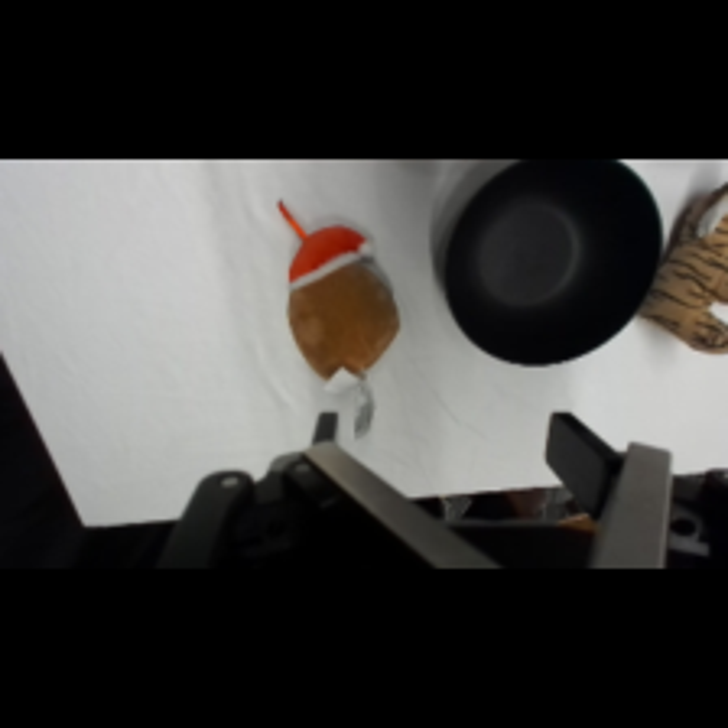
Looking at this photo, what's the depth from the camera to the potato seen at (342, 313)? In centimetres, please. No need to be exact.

About 33 centimetres.

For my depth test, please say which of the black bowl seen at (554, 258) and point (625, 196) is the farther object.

The black bowl seen at (554, 258) is further.

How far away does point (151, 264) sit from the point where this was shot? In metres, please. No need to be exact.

I'd estimate 0.40 metres.

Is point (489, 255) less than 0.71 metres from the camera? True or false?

True

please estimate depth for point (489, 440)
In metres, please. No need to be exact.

About 0.46 metres.

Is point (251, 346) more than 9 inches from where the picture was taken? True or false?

True

